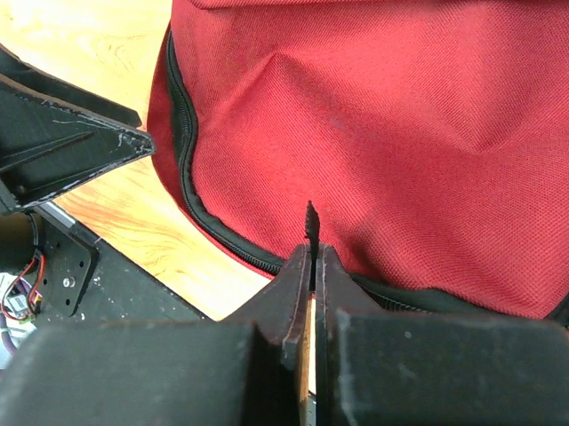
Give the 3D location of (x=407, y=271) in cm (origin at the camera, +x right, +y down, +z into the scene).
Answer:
(5.4, 2.6, 16.4)

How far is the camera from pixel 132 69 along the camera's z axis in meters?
0.372

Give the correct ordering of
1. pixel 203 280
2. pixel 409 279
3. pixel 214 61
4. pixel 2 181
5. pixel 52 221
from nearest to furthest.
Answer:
1. pixel 409 279
2. pixel 2 181
3. pixel 214 61
4. pixel 203 280
5. pixel 52 221

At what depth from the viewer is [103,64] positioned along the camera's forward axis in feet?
1.291

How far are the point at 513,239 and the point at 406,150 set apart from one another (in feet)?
0.212

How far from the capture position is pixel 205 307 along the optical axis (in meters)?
0.310

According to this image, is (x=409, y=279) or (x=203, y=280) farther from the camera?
(x=203, y=280)

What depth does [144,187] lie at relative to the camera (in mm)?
353

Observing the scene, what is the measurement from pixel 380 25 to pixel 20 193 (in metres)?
0.213

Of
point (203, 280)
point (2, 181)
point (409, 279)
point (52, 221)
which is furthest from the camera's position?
point (52, 221)

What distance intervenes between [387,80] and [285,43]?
0.222ft

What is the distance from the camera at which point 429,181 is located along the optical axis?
179mm

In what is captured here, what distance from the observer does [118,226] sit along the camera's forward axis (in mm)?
366

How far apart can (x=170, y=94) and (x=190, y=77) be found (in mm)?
20

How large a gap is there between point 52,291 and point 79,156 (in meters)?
0.228

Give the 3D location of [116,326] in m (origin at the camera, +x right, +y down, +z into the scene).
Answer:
(-0.015, 0.010, 0.036)

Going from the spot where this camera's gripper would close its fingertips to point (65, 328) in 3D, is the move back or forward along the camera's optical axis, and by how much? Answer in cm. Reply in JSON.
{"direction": "back", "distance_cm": 11.4}

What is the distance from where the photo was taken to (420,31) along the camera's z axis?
187mm

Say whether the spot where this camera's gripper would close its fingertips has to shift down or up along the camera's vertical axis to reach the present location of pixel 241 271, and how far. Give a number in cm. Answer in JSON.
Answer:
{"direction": "down", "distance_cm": 2.7}

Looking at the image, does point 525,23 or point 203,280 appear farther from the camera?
point 203,280

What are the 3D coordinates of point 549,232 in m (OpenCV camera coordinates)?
(0.110, 0.008, 0.149)

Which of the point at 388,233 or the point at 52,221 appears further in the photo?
the point at 52,221

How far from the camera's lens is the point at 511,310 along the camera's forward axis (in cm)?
15.0

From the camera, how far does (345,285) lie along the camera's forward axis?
0.101 m

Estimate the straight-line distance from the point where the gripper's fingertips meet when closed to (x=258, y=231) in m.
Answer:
0.060

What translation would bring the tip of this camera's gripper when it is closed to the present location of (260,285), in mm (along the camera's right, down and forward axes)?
(-23, 37, 138)
